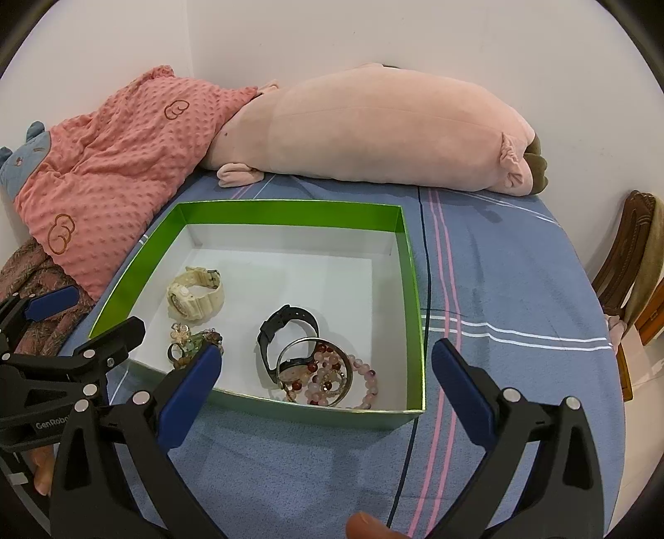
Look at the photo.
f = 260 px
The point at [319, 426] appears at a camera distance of 7.1 inches.
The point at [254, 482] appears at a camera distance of 5.6 inches.
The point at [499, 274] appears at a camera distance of 11.2 inches.
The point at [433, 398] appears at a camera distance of 7.5 inches.
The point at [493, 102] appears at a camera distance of 12.3 inches.
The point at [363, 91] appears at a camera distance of 13.5 inches.
